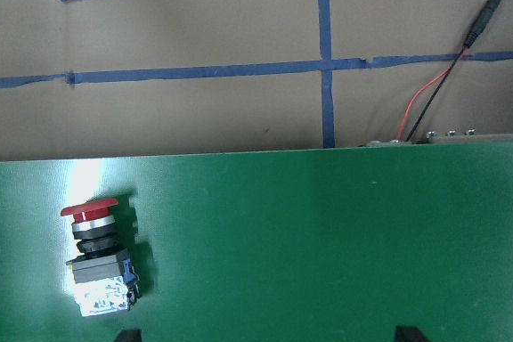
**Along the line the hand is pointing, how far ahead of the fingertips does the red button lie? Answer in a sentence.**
For the fingertips to be even with the red button, the arm must advance 12.6 cm.

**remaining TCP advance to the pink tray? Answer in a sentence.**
I don't see a pink tray.

